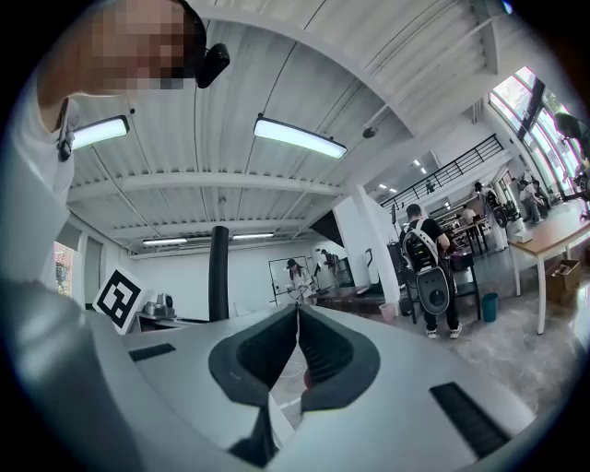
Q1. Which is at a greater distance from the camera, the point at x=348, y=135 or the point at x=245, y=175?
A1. point at x=245, y=175

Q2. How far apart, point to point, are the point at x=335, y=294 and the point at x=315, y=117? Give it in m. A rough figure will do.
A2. 2.6

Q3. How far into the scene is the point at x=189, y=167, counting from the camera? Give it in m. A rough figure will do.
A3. 1.5

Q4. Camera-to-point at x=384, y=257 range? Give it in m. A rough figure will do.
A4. 2.2

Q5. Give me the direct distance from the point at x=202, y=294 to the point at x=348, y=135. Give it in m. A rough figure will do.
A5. 5.2

